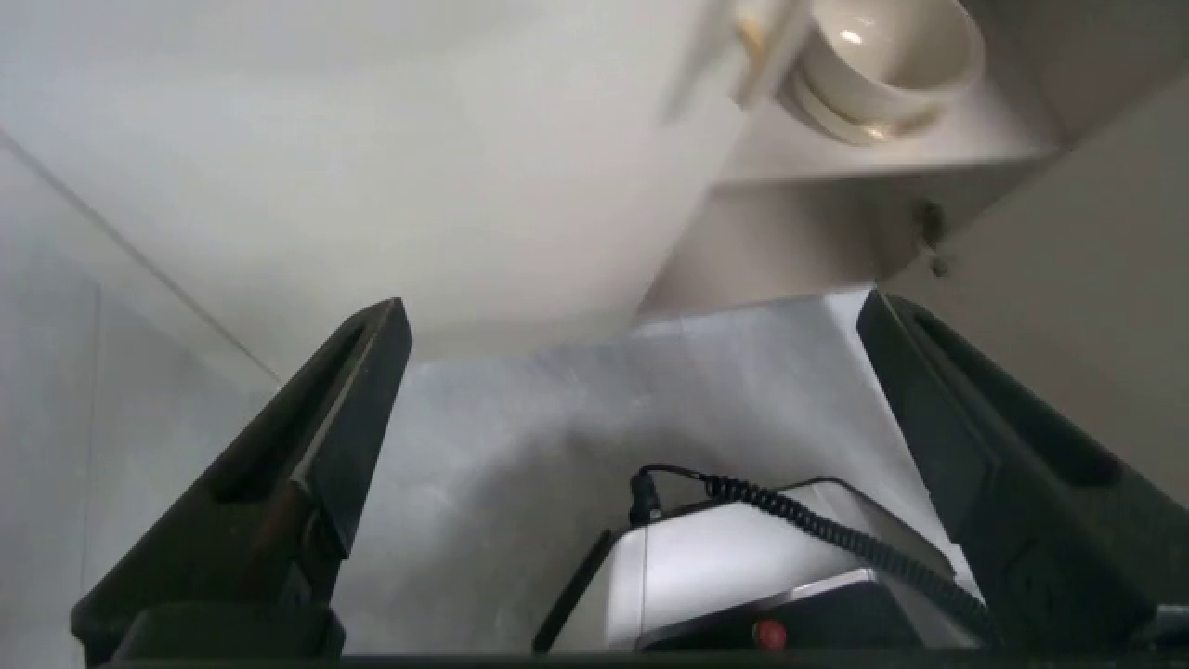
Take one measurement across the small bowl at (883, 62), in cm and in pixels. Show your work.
True span: about 13.5 cm
Edges: (801, 62), (985, 62)
Apparent span = 985 - 801 = 184 px
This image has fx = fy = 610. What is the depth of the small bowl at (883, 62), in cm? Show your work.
Distance from the camera = focal length * true span / apparent span = 610 * 13.5 / 184 = 44.8 cm
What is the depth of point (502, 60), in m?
0.232
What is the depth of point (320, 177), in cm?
26.9
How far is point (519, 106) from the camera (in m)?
0.261
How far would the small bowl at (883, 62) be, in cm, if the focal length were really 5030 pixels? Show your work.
Distance from the camera = focal length * true span / apparent span = 5030 * 13.5 / 184 = 369.0 cm
